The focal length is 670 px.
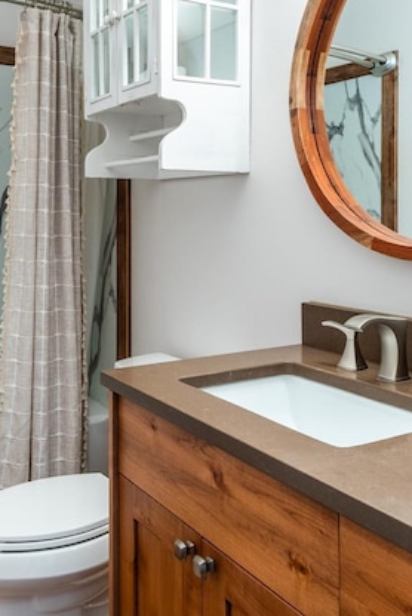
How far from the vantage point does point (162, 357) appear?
86.1 inches

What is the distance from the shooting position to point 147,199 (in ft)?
7.90

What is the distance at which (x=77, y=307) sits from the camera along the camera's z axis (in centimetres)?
237

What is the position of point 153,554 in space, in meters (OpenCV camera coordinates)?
(-0.10, 0.44, 1.27)

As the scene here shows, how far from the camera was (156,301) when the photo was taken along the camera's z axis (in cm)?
238

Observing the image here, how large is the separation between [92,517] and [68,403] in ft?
2.19

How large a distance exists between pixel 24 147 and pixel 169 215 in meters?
0.55

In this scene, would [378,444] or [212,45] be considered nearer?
[378,444]

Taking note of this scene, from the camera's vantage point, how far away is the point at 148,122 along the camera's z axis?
2163mm

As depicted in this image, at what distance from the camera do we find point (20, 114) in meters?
2.21

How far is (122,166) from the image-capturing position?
2.01 m

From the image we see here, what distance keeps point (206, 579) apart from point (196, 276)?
1131 mm

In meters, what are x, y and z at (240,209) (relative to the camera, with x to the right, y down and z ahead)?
(0.09, -0.28, 1.83)

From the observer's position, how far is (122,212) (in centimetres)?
259

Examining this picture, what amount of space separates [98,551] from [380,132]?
1.21 meters

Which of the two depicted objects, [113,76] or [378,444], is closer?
[378,444]

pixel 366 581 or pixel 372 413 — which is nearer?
pixel 366 581

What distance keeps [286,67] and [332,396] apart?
2.62ft

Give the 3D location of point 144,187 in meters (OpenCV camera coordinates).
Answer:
(-0.23, -0.45, 2.42)

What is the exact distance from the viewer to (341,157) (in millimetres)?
1457

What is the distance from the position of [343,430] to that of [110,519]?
503 mm

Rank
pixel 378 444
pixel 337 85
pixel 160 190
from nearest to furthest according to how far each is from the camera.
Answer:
pixel 378 444 → pixel 337 85 → pixel 160 190

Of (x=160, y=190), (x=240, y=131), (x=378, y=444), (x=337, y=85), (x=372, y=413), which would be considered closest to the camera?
(x=378, y=444)
